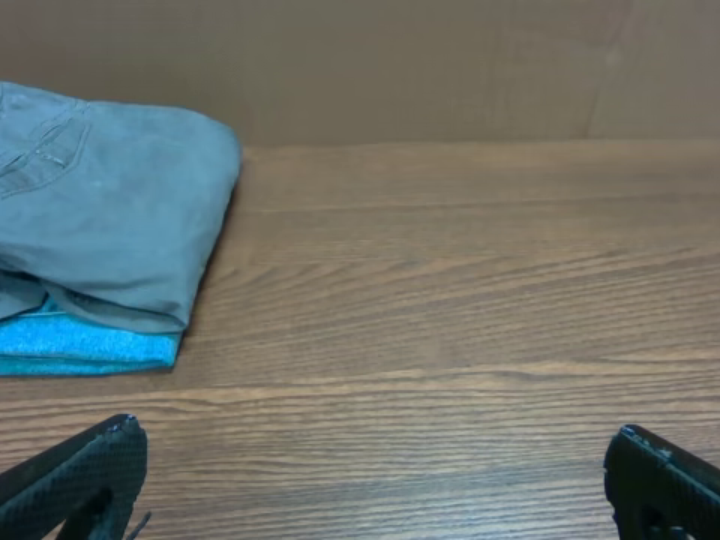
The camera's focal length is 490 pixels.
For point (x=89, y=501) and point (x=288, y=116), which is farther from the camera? point (x=288, y=116)
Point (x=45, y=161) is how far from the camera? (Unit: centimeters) 36.7
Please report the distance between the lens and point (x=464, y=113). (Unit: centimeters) 59.4
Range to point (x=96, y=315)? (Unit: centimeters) 31.1
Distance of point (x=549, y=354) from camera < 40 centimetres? yes
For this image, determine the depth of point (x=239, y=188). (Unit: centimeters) 50.8
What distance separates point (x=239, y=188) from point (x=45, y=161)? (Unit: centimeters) 17.8
